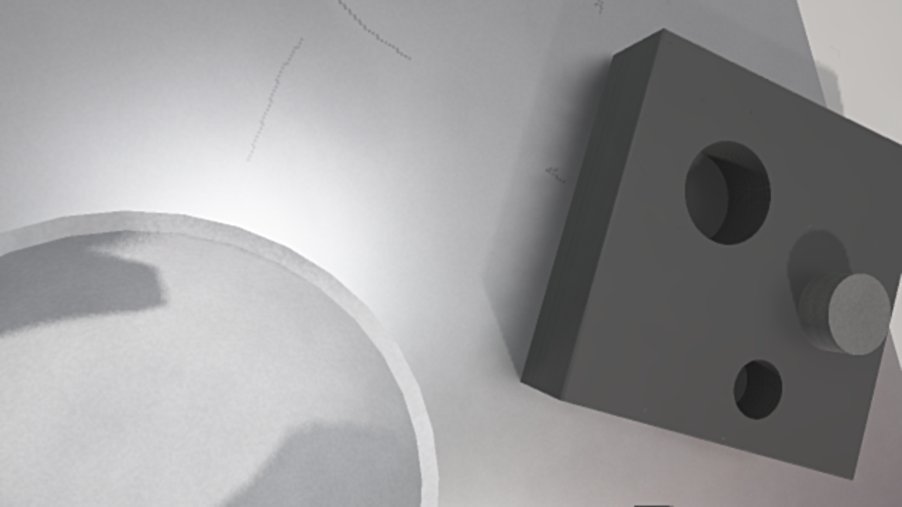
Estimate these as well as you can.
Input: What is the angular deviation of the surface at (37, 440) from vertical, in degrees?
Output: 90 degrees
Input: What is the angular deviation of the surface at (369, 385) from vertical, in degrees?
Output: 29 degrees
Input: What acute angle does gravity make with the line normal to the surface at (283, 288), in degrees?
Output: 63 degrees
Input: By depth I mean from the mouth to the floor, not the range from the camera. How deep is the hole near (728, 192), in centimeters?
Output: 1.3 centimetres
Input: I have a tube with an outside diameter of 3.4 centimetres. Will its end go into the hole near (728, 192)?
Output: nope
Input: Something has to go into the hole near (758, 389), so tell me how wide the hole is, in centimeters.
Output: 1.3 centimetres
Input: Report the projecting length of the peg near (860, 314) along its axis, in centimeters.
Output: 0.8 centimetres
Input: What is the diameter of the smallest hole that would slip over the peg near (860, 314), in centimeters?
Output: 1.8 centimetres
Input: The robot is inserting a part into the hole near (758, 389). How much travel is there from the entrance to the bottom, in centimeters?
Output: 1.1 centimetres
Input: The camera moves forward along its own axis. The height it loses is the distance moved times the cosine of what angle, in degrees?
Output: 18 degrees
